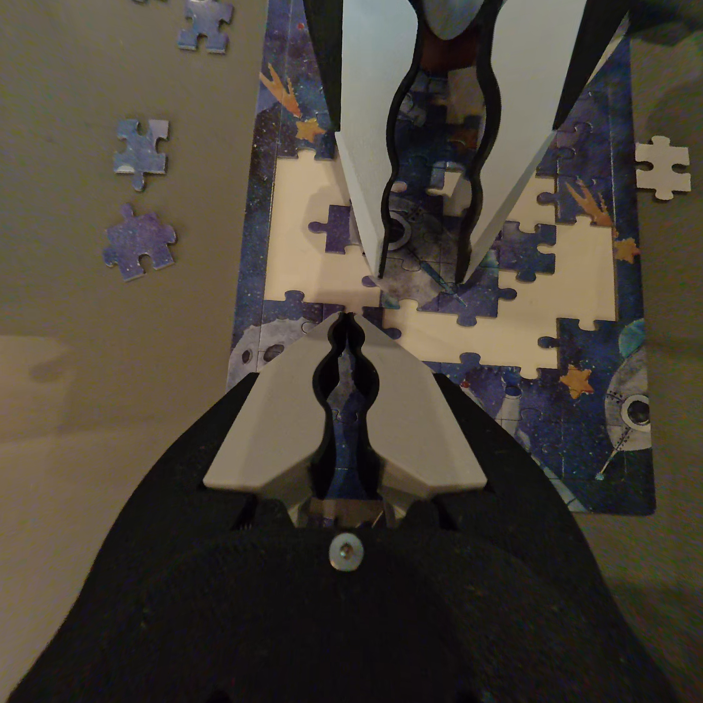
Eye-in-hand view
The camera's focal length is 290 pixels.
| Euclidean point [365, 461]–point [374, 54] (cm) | 13 |
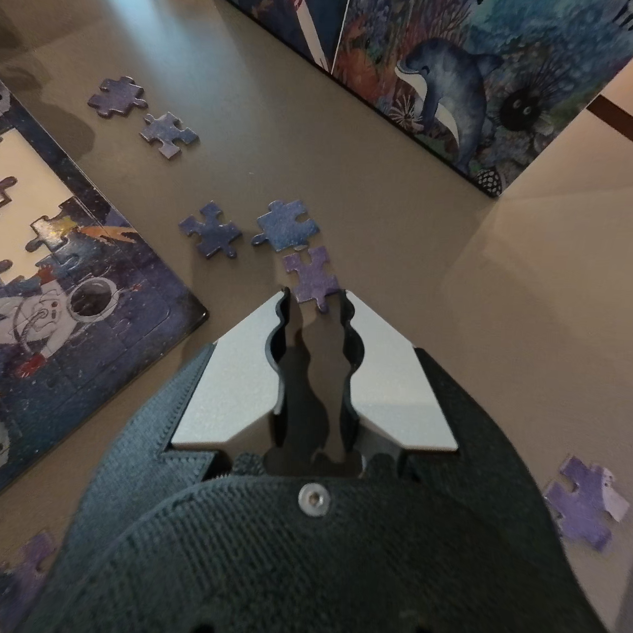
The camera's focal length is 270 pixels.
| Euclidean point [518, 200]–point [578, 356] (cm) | 10 |
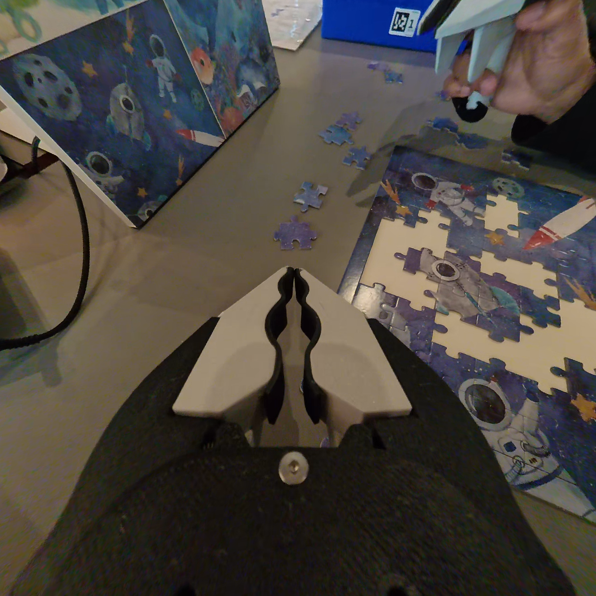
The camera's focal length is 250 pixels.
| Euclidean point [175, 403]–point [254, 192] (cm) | 23 |
